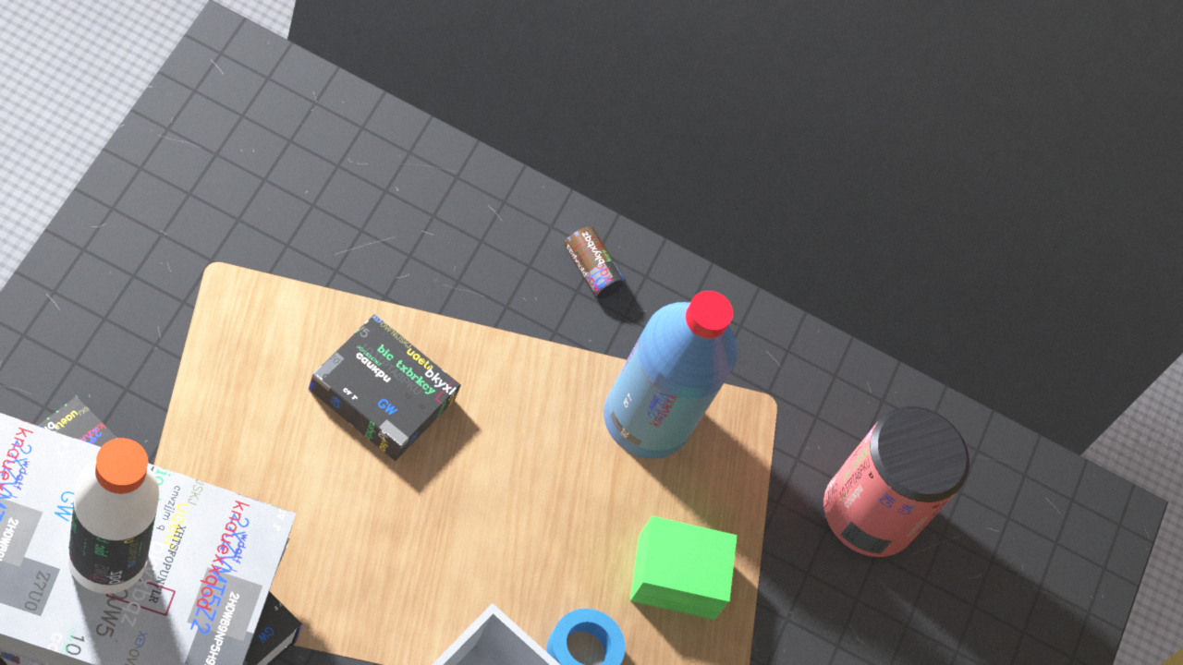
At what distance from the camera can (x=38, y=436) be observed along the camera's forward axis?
1.499 metres

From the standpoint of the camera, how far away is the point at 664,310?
1603 millimetres

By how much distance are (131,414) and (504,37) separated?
61.4 cm

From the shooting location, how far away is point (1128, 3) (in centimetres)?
172.8

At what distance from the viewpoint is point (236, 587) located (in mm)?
1483

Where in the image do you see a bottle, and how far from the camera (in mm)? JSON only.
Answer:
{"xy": [672, 376], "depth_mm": 1586}

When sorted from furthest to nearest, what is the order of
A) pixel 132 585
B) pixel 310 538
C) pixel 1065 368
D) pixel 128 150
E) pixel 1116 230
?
pixel 1065 368
pixel 1116 230
pixel 128 150
pixel 310 538
pixel 132 585

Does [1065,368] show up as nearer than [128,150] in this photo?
No

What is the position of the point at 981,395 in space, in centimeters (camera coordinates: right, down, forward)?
(37.1, 6.0, 219.8)

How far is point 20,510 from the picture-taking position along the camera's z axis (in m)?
1.473

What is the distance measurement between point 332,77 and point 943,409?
1.758ft

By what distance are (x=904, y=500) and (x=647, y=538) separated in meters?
0.182

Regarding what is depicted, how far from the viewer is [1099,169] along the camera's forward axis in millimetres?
1883

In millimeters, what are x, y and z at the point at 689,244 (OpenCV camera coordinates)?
(94, -84, 2202)

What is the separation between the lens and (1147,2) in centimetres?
171.9

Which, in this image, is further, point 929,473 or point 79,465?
point 929,473

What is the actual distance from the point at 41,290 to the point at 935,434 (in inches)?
25.27

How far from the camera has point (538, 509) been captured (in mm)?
1648
